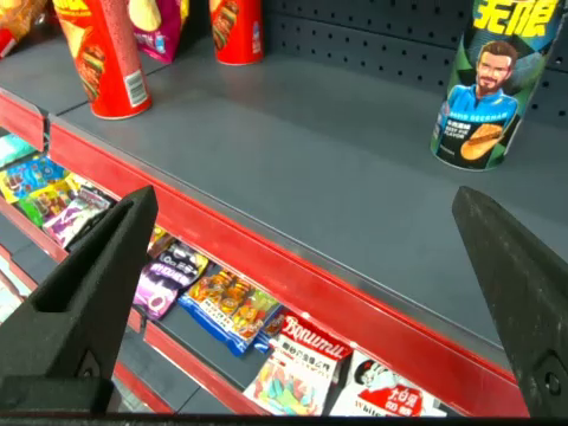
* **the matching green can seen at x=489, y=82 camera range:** 30cm.
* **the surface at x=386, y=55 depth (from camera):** 47cm.
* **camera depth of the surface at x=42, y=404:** 6cm.
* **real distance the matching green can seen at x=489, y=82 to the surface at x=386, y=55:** 20cm.
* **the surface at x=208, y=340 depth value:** 68cm.
